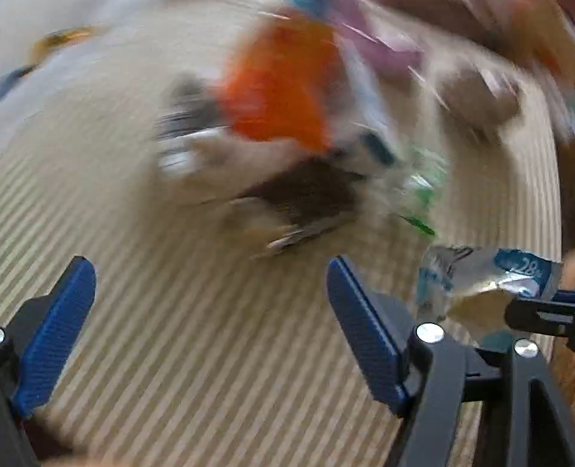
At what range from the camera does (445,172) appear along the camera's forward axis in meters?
0.292

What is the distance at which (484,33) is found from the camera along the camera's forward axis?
1.536 feet

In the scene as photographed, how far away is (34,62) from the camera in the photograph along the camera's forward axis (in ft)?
2.034

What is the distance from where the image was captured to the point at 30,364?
6.1 cm

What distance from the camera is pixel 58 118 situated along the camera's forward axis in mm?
258

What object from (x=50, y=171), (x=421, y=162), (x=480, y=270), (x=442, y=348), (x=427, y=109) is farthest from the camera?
(x=427, y=109)

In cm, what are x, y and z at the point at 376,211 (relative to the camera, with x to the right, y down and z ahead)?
(6.6, -1.5, 26.5)

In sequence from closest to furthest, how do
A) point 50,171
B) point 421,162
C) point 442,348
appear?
point 442,348 → point 50,171 → point 421,162

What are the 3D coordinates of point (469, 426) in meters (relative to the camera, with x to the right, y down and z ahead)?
(0.128, 0.135, 0.202)

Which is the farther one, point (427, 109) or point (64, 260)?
point (427, 109)

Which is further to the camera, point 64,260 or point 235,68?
point 235,68

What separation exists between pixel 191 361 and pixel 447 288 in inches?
5.91

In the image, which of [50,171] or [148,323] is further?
[50,171]

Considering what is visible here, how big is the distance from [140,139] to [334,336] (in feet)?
0.664

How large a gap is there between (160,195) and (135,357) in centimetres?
11.3

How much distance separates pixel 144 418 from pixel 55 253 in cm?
12.4

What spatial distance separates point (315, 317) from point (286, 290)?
0.025 m

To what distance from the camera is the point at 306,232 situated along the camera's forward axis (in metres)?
0.238

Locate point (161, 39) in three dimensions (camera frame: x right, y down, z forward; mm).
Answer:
(-124, -197, 318)

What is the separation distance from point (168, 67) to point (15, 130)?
0.156 meters

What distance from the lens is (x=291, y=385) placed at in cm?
20.4

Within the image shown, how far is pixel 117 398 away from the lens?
0.182 meters

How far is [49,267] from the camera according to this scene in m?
0.206
